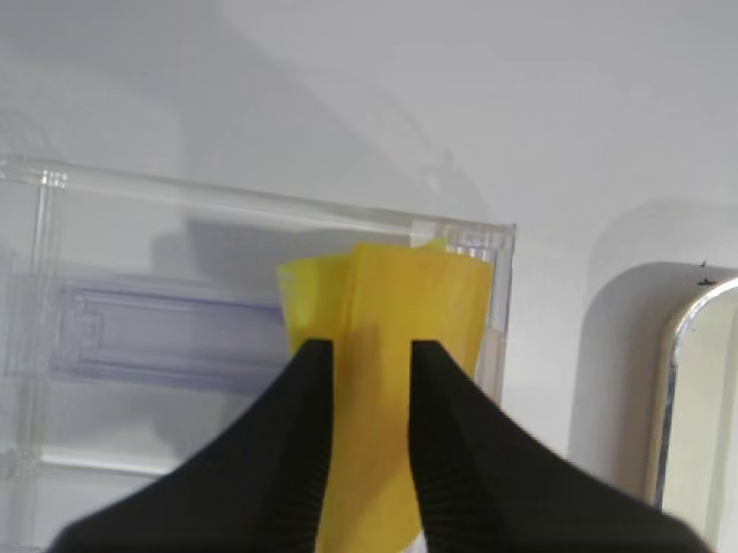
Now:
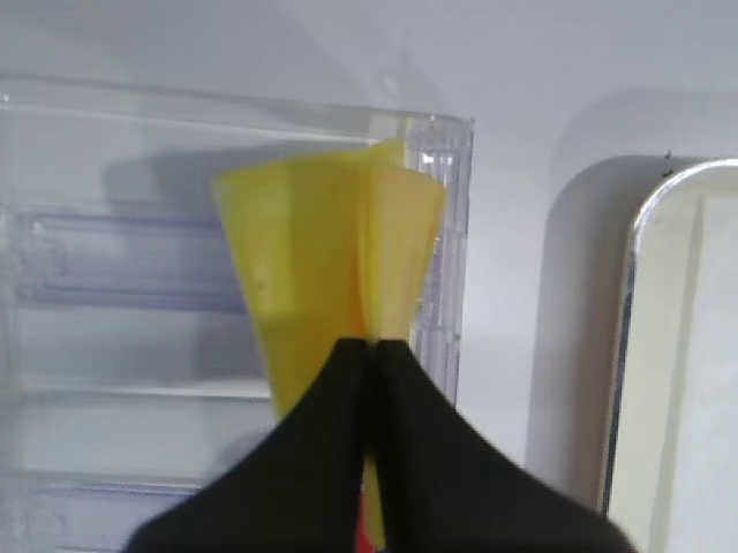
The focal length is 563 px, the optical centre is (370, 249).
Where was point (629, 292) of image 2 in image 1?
[668, 403]
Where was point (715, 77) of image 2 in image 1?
out of view
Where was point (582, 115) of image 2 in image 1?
[620, 222]
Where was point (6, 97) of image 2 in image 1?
[63, 176]
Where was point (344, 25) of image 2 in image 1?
[392, 126]
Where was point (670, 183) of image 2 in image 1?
[709, 296]
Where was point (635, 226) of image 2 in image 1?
[675, 336]
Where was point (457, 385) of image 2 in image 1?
hidden
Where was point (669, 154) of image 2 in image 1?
[704, 264]
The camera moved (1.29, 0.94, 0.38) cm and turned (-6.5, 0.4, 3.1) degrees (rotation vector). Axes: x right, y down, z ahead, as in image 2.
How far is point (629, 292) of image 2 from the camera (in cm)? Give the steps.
In image 1: (668, 403)
Lens distortion: small
Without the rotation = (668, 403) rotated by (6.5, -0.4, -3.1) degrees = (662, 320)
Disparity in x = 662 - 629 = 33 px
Pixels from centre = 662 - 370 = 292 px
Depth = (focal length * move right - pixels from centre * move ahead) / disparity = (563 * 1.29 - 292 * 0.38) / 33 = (726.27 - 110.96) / 33 = 615.31 / 33 = 18.6 cm
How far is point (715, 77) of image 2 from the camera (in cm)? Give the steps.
In image 1: out of view, so can't triangulate
Estimated depth ~ 19.8 cm
